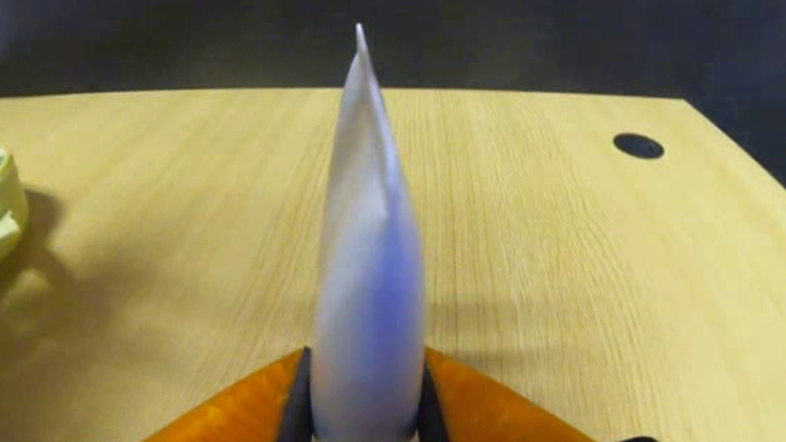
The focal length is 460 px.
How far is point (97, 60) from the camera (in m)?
0.512
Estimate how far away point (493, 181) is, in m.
0.346
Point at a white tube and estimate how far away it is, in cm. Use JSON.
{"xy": [372, 273], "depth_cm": 9.6}
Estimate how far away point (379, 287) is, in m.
0.096
